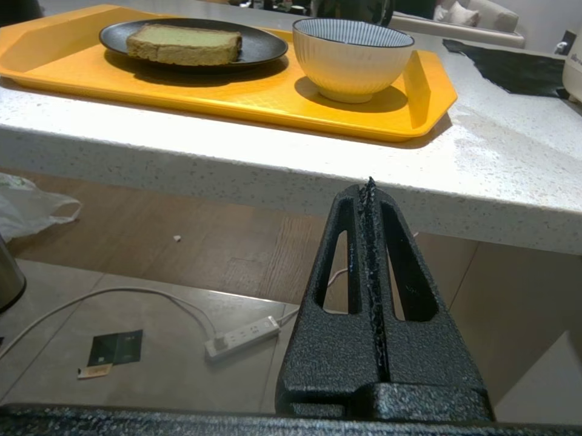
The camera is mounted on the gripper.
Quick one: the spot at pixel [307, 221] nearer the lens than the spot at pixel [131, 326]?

no

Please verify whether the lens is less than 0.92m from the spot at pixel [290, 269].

no

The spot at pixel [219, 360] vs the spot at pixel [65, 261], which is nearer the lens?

spot at pixel [219, 360]

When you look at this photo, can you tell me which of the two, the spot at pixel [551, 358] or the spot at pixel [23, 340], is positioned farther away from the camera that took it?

spot at pixel [23, 340]

